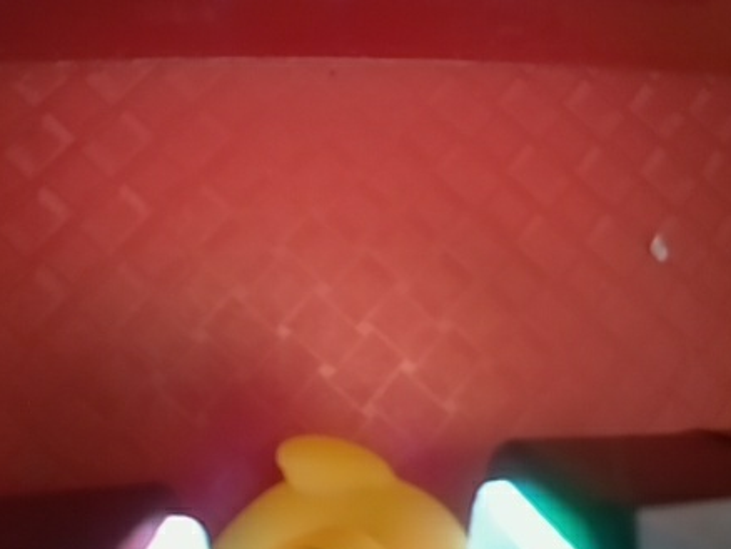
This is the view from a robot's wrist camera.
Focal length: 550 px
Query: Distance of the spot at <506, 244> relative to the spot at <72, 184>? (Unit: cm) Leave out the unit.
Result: 5.9
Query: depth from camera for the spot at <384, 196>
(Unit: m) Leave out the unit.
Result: 0.077
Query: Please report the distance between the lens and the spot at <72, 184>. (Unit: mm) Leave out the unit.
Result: 72
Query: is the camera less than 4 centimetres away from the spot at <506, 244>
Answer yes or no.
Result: No
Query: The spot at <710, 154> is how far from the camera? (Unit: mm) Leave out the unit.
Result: 84
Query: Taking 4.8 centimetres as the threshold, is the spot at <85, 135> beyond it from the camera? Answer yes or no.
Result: Yes
